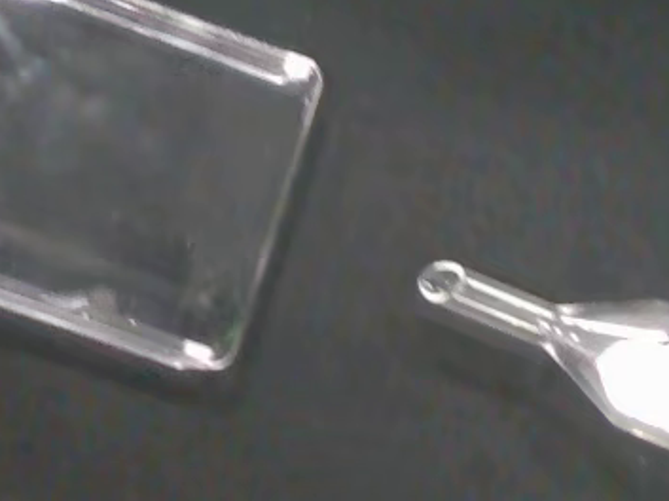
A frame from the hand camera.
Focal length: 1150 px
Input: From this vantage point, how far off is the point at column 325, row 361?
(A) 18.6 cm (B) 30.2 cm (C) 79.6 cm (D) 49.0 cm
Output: (B) 30.2 cm
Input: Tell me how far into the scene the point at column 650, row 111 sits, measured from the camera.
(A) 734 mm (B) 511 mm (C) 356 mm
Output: (C) 356 mm
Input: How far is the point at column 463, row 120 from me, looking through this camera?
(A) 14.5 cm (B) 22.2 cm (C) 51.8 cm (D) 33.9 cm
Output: (D) 33.9 cm
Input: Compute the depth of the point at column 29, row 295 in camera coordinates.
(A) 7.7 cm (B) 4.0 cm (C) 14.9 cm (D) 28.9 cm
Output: (D) 28.9 cm
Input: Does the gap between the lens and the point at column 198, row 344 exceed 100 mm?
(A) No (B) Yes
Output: (B) Yes
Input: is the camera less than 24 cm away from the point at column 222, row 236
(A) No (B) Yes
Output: (A) No
